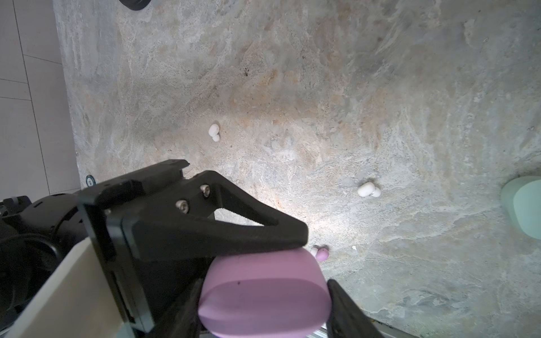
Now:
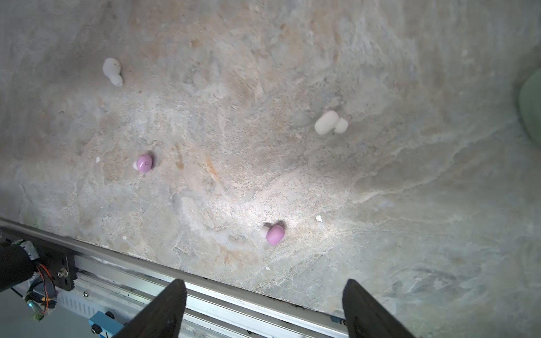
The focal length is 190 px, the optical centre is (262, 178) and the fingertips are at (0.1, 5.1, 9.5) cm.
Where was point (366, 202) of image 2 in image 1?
[389, 242]
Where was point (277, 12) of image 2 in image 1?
[337, 113]
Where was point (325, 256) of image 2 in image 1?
[356, 273]
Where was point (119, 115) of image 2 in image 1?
[213, 159]
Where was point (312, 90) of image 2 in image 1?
[357, 165]
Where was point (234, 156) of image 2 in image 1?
[296, 198]
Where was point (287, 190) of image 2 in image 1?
[332, 226]
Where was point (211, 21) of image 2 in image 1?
[289, 110]
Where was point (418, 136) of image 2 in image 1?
[430, 205]
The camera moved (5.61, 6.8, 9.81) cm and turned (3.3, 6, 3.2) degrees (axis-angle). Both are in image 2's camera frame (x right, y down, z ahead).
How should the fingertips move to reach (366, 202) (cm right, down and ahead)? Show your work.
Match in image 1: (389, 242)
Lens distortion: small, but non-square pixels can throw off triangulation
Estimated depth ≈ 17.9 cm
Right of the camera ≈ 9.9 cm
Down from the camera ≈ 2.1 cm
From the fingertips = (right, down, depth) − fingertips = (9.9, 2.1, 17.9) − (0.1, 5.1, 9.5) = (9.8, -3.0, 8.4) cm
If I closed now, would that point be between the fingertips? no
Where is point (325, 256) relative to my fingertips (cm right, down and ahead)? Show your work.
Match in image 1: (356, 273)
Lens distortion: small, but non-square pixels can throw off triangulation
Estimated depth ≈ 19.9 cm
Right of the camera ≈ 6.6 cm
Down from the camera ≈ 7.6 cm
From the fingertips = (right, down, depth) − fingertips = (6.6, 7.6, 19.9) − (0.1, 5.1, 9.5) = (6.5, 2.5, 10.4) cm
If I closed now, would that point be between the fingertips? no
